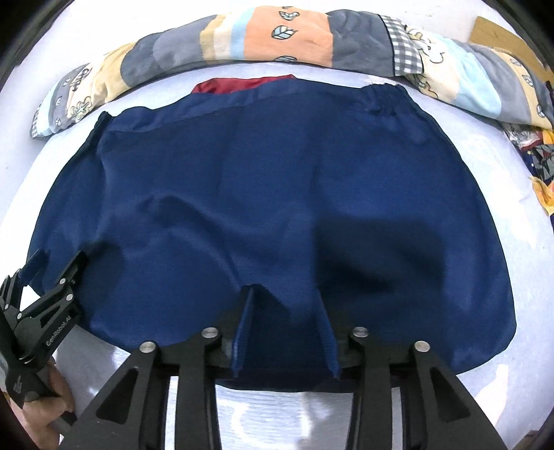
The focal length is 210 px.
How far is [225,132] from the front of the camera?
0.17 meters

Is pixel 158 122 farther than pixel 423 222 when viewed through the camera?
Yes

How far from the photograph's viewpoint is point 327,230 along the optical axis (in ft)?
0.43

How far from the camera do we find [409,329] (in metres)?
0.10

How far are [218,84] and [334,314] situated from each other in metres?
0.31

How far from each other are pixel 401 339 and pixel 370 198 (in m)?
0.10

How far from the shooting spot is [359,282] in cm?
12.1

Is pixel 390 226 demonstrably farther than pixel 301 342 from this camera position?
Yes

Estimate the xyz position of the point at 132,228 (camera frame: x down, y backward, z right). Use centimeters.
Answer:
(-0.7, -14.0, -11.8)

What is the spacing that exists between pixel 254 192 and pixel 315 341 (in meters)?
0.10

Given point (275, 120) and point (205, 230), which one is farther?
point (275, 120)

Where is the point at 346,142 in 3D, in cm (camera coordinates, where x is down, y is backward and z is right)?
(-8.5, -16.8, 5.8)

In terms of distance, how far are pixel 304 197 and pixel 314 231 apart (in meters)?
0.03

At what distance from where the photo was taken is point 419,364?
5.4 centimetres

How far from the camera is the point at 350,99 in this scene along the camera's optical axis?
0.20m

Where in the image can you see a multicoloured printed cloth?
(533,156)

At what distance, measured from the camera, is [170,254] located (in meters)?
0.13

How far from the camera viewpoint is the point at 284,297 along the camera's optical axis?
0.12m
